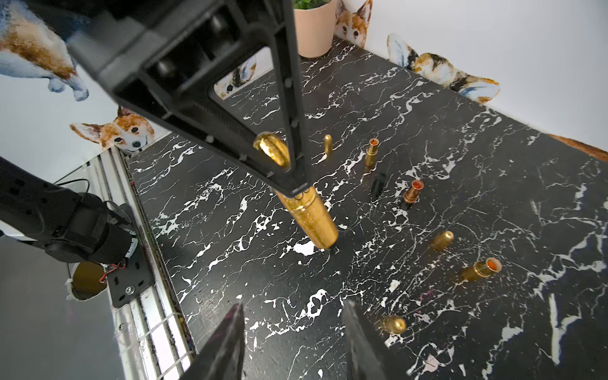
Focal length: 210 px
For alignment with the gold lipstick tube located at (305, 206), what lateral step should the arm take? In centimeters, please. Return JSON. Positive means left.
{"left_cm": -0.4}
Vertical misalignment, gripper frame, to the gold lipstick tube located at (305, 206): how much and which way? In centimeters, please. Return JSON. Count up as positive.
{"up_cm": 3.3}
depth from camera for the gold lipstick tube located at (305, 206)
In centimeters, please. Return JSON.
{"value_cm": 11.0}
